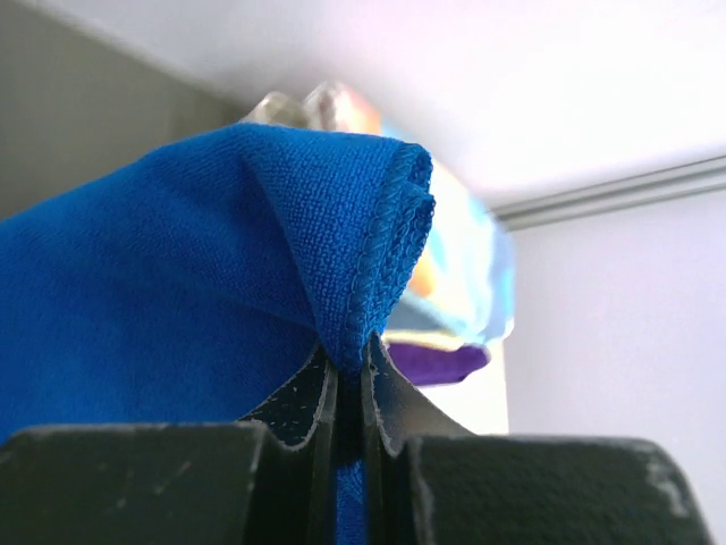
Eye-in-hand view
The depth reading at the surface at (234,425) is 3.4cm.
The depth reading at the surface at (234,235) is 14.0cm.
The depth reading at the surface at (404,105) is 34.5cm.
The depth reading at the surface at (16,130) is 21.8cm.
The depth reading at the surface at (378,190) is 11.9cm.
